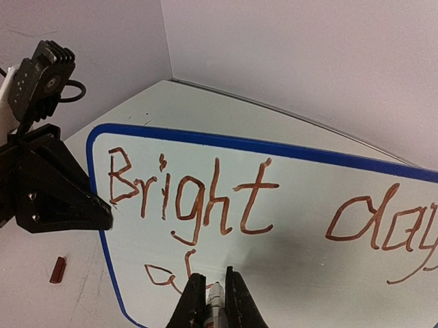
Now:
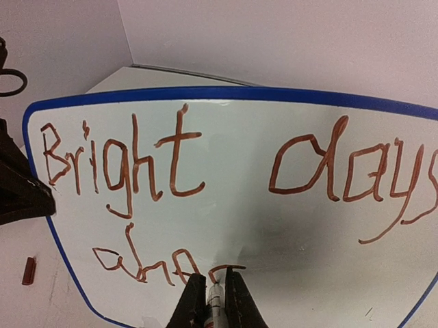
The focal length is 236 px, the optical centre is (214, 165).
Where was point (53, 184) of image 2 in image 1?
[115, 203]
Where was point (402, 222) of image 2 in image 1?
[424, 269]
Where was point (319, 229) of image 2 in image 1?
[358, 270]
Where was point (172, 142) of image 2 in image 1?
[251, 189]
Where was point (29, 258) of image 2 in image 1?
[59, 258]
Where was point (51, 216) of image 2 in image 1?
[105, 231]
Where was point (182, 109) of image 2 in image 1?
[265, 162]
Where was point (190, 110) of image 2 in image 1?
[273, 164]
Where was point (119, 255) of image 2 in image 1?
[172, 274]
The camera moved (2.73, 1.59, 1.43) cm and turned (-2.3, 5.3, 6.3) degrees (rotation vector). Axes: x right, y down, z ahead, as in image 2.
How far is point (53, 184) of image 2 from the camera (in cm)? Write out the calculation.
In image 1: (115, 203)
Lens distortion: too large to triangulate
Depth ≈ 13.0 cm
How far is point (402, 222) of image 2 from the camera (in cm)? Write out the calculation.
In image 1: (424, 269)
Lens distortion: too large to triangulate
Depth ≈ 9.7 cm
